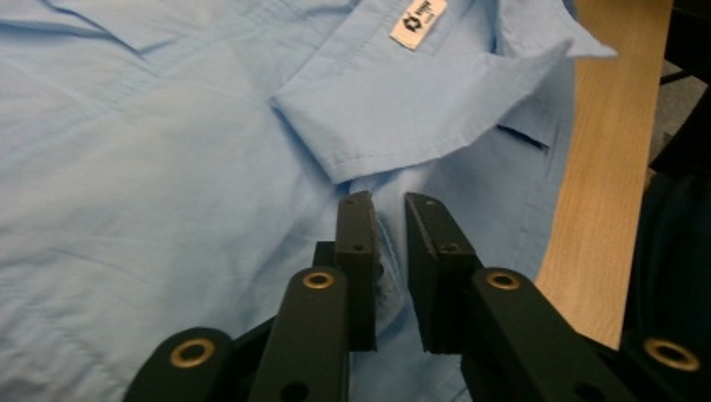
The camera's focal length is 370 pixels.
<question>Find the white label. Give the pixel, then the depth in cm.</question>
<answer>(418, 19), 14.3 cm</answer>
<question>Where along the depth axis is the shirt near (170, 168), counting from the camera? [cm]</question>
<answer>12.7 cm</answer>
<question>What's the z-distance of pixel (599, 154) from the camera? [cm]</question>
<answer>17.7 cm</answer>
